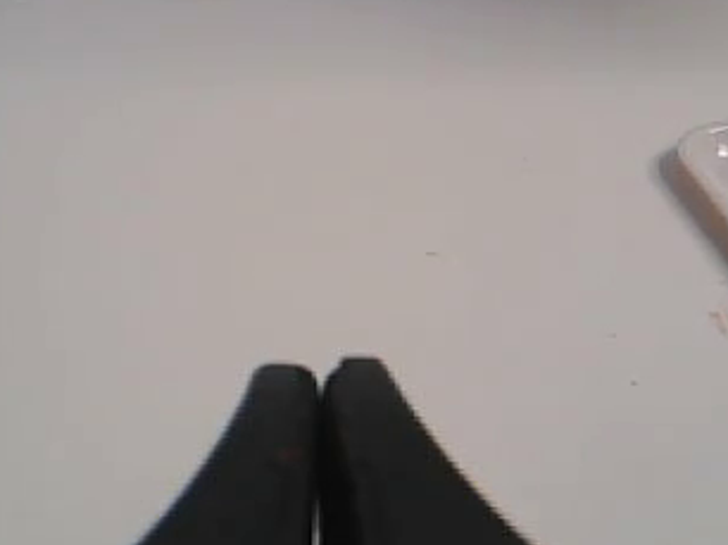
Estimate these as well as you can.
Tell me the distance from the viewpoint to the surface at x=676, y=455. (in meters) Just the number.
0.376

Find the depth of the surface at x=593, y=122. (in meters) Just the number.
0.551

Is it the surface at x=74, y=72 or the surface at x=239, y=465 that's farther from the camera?
surface at x=74, y=72

How far off is the surface at x=312, y=51 from the surface at x=255, y=215 (meters)? Just the number.
0.160

